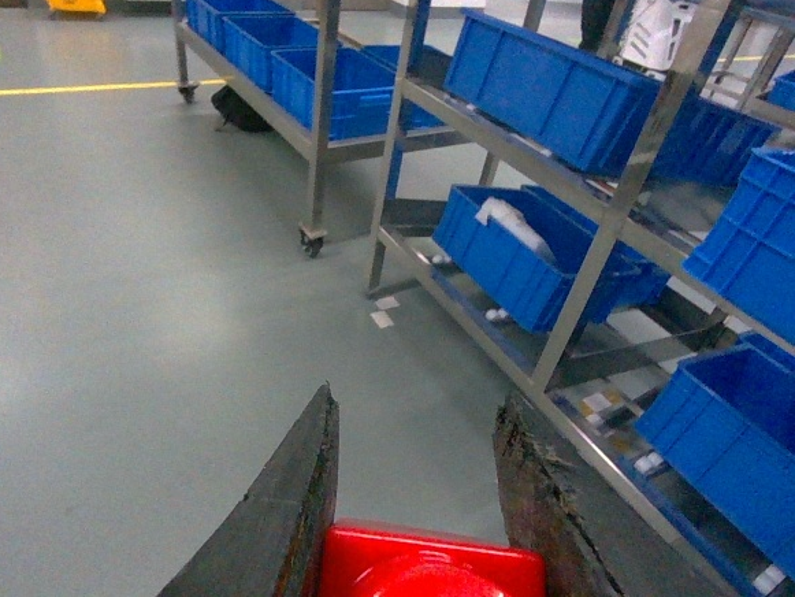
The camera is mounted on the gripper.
Q: lateral offset of the red block at (x=433, y=563) from the end effector's fingertips. Measure in centimeters. Right by 0.1 cm.
